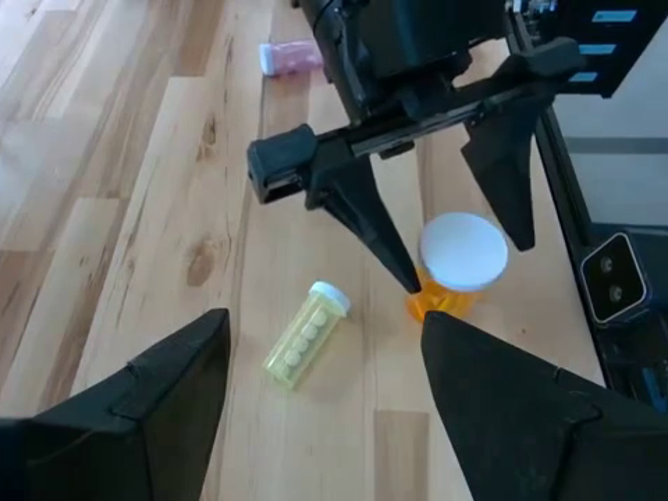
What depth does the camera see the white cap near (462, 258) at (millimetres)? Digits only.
238

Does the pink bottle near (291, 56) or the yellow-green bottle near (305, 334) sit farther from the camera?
pink bottle

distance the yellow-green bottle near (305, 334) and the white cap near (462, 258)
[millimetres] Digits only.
107

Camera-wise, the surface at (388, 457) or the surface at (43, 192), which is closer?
surface at (388, 457)

